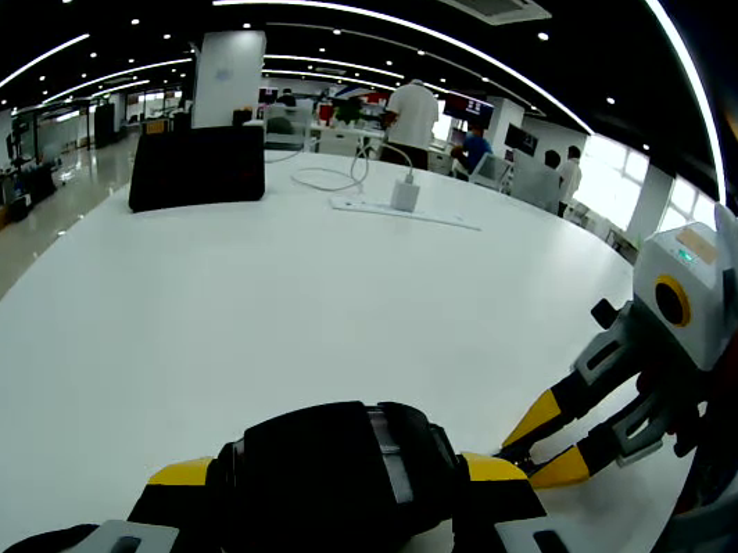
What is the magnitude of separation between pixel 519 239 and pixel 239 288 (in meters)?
0.54

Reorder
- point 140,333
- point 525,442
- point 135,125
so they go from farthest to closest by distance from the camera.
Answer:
point 135,125, point 140,333, point 525,442

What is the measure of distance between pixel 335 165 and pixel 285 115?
2.31 m

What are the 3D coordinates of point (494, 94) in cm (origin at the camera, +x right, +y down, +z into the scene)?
(264.5, -389.4, 493.5)

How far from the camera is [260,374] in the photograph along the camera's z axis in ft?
0.56

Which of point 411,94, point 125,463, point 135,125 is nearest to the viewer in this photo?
point 125,463

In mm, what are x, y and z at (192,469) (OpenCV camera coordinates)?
(-60, 64, 71)

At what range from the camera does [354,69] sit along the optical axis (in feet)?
16.95

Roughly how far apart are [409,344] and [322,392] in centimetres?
8.3

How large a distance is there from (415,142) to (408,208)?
2246 millimetres

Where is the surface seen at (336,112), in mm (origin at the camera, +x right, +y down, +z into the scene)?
(-341, -1900, 3012)

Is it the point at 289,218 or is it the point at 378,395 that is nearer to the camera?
the point at 378,395

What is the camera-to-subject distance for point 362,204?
1.587ft

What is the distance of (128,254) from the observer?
0.810ft

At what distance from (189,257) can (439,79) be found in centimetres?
663.2

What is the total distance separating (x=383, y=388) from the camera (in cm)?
18.2

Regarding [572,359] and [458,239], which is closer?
[572,359]

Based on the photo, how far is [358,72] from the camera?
5215mm

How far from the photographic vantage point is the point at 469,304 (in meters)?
0.29

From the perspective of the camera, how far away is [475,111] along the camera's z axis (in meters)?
3.18

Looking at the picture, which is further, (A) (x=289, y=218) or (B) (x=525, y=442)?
(A) (x=289, y=218)

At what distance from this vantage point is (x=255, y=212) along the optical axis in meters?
0.38

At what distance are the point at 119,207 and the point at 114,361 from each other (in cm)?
35.5
